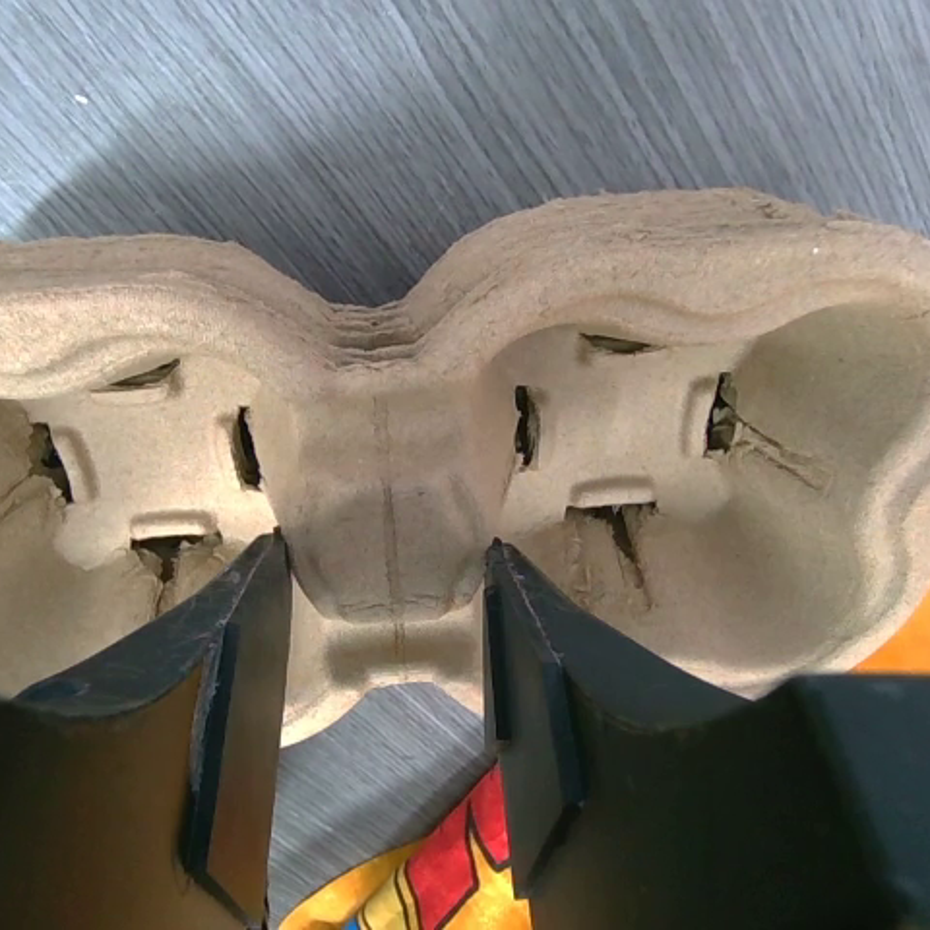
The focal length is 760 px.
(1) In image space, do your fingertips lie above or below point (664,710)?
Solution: Above.
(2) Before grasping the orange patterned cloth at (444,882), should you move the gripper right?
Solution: Yes.
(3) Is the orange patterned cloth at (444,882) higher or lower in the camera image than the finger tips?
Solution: Lower.
